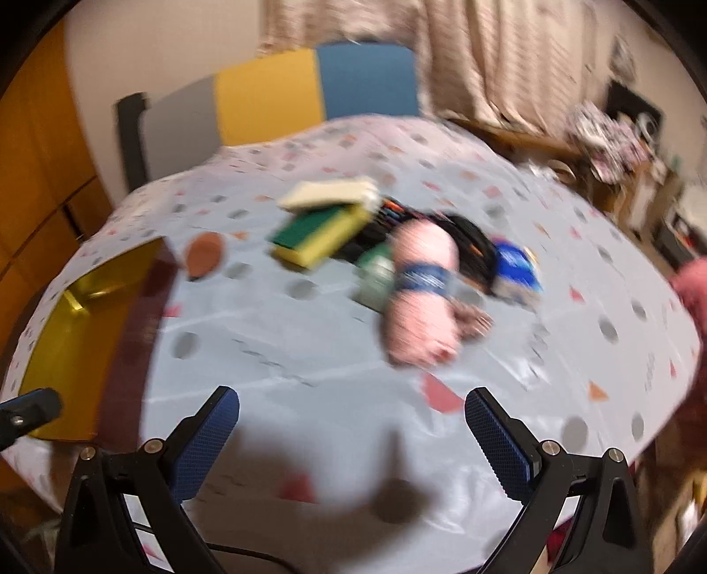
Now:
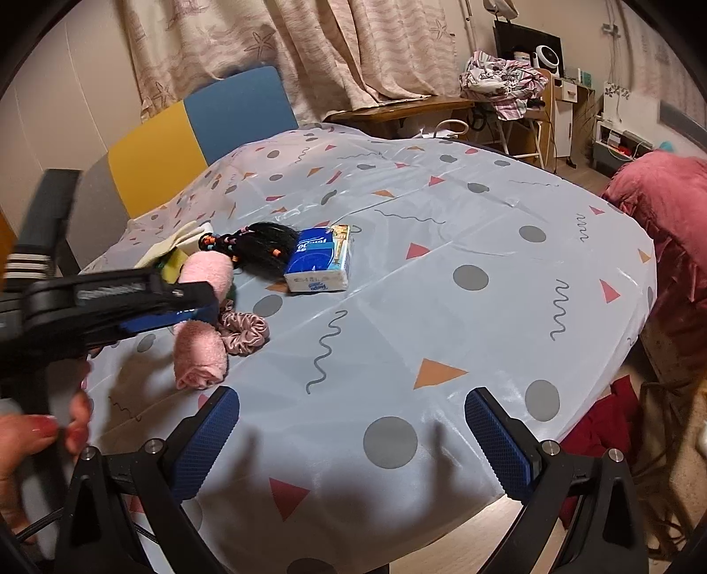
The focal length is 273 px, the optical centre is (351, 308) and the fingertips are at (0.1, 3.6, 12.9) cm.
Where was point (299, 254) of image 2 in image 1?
[507, 264]
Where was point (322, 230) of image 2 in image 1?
[519, 249]
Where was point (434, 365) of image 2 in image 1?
[596, 388]
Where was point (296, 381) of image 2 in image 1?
[519, 377]
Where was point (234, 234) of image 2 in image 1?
[430, 214]
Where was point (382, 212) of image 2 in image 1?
[545, 248]
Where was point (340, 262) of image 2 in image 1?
[539, 285]
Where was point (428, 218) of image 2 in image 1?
[577, 268]
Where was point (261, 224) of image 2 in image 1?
[460, 217]
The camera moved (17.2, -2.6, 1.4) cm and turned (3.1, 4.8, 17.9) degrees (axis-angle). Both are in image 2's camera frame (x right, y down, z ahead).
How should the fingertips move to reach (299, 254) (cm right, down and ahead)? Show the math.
Same point in image 1: (507, 264)
Lens distortion: too large to triangulate
Depth by eye ≈ 24.5 cm
Right of the camera ≈ -4.8 cm
Down from the camera ≈ -5.0 cm
From the fingertips = (right, down, depth) − fingertips = (-4.8, -5.0, 24.5) − (0.1, 3.6, 12.9) = (-4.9, -8.6, 11.6) cm
Would closing now pinch that exact spot? no
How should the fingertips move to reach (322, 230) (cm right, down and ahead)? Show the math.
Same point in image 1: (519, 249)
Lens distortion: too large to triangulate
Depth by eye ≈ 26.8 cm
Right of the camera ≈ -2.9 cm
Down from the camera ≈ -7.9 cm
From the fingertips = (right, down, depth) − fingertips = (-2.9, -7.9, 26.8) − (0.1, 3.6, 12.9) = (-3.0, -11.5, 13.9) cm
Would closing now pinch that exact spot? no
